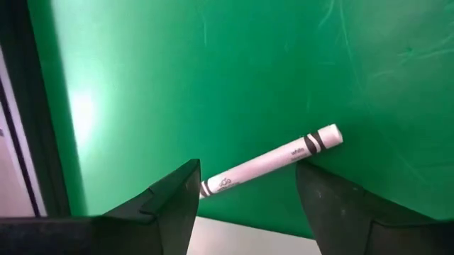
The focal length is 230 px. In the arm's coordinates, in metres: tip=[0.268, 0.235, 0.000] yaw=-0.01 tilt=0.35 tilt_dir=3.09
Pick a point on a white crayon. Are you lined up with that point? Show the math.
White crayon: at (273, 162)
Spot straight below the gripper: (251, 166)
Offset right in the picture ≈ 0.011 m
Offset up in the picture ≈ 0.004 m
Picture right, in the arm's axes = (cos(yaw), sin(yaw)) = (cos(-0.01), sin(-0.01)) = (1.000, -0.010)
Picture up, in the arm's axes = (-sin(yaw), cos(yaw)) = (0.010, 1.000)
Move = offset right * picture right + offset up * picture up = 0.011 * (1.000, -0.010) + 0.004 * (0.010, 1.000) = (0.011, 0.004) m
New position = tip + move = (0.268, 0.235) + (0.011, 0.004) = (0.279, 0.239) m
Distance to move = sqrt(0.011^2 + 0.004^2) = 0.012 m
Lined up (within 0.02 m)? 0.012 < 0.02, so yes
